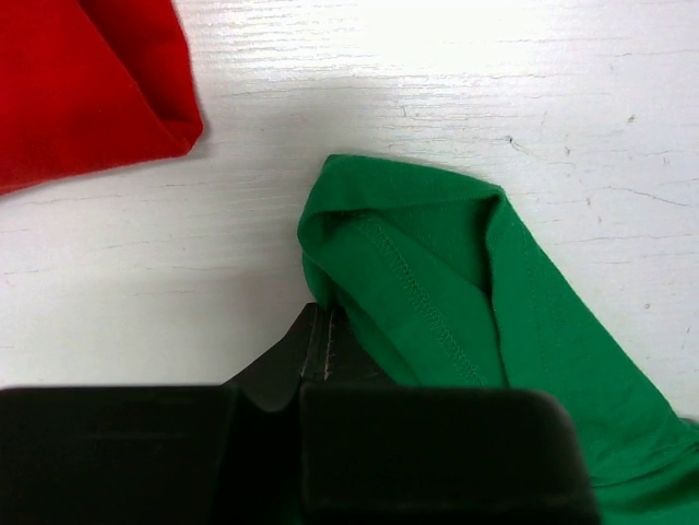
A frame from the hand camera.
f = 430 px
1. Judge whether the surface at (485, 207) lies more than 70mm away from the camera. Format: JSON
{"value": true}
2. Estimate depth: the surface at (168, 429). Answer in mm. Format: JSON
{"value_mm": 32}
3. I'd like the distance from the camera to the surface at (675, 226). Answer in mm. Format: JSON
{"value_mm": 136}
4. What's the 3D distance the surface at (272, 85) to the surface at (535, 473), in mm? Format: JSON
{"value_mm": 112}
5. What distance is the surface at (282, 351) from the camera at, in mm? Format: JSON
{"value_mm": 100}
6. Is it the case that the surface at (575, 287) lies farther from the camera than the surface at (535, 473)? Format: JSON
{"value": true}
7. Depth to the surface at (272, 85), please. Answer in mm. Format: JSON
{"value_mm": 116}
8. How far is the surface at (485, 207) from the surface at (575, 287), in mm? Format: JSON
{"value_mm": 47}
